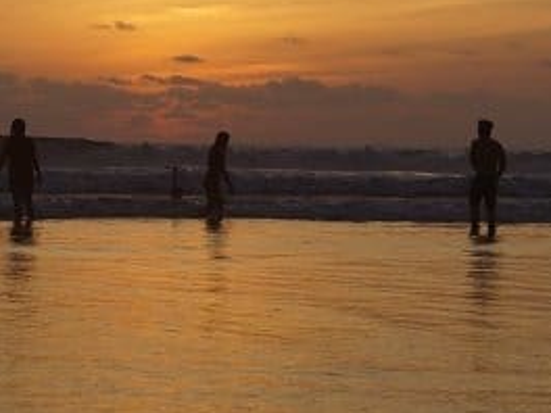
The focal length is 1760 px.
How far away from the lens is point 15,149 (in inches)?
1283

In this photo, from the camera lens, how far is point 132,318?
15763 mm

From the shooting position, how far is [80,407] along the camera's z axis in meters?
10.3

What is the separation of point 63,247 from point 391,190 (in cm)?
3075

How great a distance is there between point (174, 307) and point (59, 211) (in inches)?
1014

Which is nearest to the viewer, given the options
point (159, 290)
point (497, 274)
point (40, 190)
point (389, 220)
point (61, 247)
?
point (159, 290)

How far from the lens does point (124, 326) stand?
1498 centimetres

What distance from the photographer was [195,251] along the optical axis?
27.0m

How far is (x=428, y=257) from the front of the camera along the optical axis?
1031 inches

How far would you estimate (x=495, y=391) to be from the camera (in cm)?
1129

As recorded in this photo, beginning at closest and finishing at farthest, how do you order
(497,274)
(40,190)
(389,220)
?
(497,274) → (389,220) → (40,190)

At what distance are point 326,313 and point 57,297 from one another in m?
2.98

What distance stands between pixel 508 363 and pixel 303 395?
2340 mm

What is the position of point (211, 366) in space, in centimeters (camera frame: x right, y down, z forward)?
(-45, 112, 1232)

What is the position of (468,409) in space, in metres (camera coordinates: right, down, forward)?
(1.14, 1.20, 10.44)

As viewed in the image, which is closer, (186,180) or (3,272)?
(3,272)

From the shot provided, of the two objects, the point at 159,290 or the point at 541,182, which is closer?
the point at 159,290

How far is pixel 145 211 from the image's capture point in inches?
1673

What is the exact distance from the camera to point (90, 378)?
1151cm

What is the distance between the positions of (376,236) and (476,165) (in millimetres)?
2326

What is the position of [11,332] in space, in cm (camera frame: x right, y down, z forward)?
(-215, 103, 1423)

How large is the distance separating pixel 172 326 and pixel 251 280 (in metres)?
5.76

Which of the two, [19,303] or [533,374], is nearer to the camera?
[533,374]
